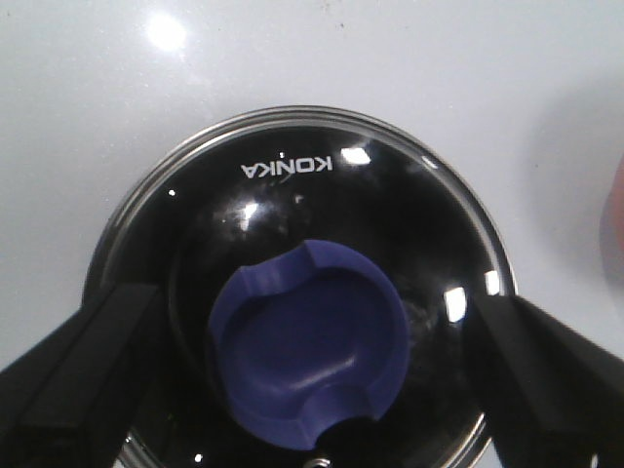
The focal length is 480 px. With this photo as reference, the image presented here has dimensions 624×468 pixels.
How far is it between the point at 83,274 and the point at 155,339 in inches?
8.02

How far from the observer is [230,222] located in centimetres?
18.4

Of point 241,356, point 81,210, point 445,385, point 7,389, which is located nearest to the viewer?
point 7,389

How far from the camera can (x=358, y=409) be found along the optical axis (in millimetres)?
143

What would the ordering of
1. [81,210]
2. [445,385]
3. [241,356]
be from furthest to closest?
[81,210], [445,385], [241,356]

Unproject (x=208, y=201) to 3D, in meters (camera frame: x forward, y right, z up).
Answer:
(0.187, -0.041, 0.004)

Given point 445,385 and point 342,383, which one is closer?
point 342,383

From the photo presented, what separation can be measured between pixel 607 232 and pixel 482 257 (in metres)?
0.148

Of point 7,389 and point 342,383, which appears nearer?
point 7,389

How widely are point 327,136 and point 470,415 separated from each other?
4.83 inches

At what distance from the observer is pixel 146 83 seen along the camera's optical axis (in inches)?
11.23

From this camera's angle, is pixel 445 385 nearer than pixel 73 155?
Yes

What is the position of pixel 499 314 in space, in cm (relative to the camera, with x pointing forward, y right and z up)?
(9.7, 3.8, -2.1)

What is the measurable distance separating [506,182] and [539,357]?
0.725 feet

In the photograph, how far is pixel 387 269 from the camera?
185mm

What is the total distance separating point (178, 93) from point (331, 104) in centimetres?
9.1

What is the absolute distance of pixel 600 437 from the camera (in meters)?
0.070

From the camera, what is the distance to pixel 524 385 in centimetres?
7.9

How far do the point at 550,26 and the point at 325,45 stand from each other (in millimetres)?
140

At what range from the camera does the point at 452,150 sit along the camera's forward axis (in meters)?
0.288

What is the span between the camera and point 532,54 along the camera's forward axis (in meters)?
0.295

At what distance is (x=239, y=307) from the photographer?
0.142 m

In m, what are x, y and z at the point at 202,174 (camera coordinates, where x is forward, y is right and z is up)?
(0.189, -0.044, 0.015)
